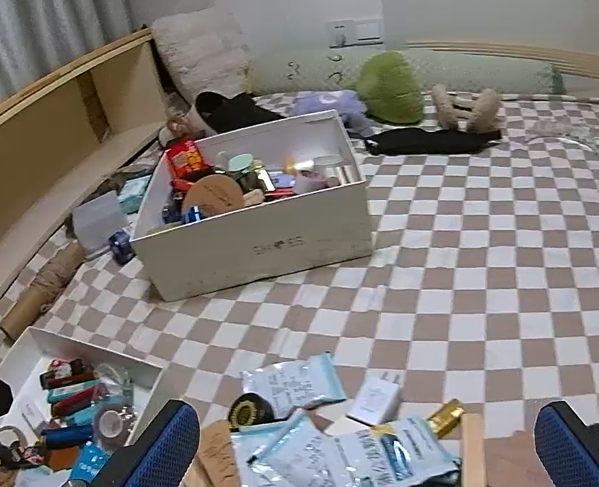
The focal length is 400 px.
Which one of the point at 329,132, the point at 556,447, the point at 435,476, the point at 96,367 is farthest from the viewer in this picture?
the point at 329,132

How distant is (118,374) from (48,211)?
0.587 meters

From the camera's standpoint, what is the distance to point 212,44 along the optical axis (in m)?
1.005

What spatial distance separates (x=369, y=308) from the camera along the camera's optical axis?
45.3 cm

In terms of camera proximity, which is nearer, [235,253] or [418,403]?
[418,403]

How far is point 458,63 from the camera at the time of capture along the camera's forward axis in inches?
37.63

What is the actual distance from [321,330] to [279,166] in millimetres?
357

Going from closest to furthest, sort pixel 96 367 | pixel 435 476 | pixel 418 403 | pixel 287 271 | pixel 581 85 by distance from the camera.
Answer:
pixel 435 476 < pixel 418 403 < pixel 96 367 < pixel 287 271 < pixel 581 85

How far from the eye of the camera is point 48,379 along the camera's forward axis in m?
0.432

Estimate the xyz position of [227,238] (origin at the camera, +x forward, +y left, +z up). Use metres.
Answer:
(0.496, 0.090, 0.007)

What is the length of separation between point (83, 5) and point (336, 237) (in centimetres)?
119.0

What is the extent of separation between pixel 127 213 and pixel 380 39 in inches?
34.10

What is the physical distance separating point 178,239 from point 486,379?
0.387 metres

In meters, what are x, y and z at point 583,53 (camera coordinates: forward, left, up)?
(0.866, -0.793, 0.602)

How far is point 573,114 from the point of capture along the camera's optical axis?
754 mm

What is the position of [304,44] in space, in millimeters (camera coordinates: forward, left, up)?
(1175, 7, 637)

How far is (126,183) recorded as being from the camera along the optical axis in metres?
0.788

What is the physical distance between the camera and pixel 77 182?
90.4 cm

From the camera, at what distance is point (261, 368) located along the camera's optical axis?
16.22 inches

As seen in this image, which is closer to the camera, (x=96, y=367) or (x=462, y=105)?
(x=96, y=367)

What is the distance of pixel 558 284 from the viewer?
0.407 meters

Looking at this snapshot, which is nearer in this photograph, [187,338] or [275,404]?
[275,404]

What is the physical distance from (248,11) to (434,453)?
131.0cm
